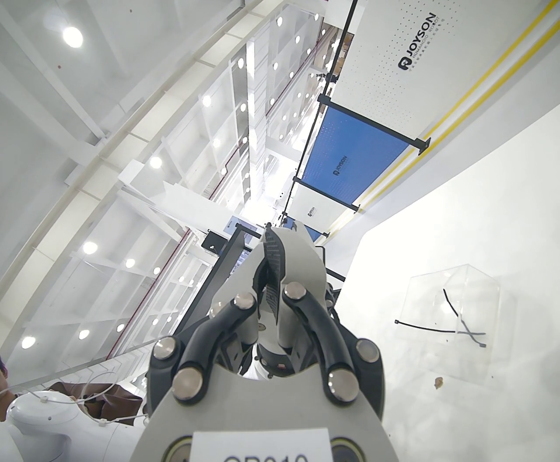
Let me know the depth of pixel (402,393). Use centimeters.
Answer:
Looks like 26.8 cm.
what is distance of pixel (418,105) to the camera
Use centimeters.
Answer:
Roughly 151.2 cm.
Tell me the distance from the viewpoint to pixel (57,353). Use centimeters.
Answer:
281.3 cm or so.
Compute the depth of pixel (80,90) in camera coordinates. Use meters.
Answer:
Approximately 1.969 m.
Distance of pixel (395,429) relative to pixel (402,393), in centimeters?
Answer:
Approximately 4.3 cm.
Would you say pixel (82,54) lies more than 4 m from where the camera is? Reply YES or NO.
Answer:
NO
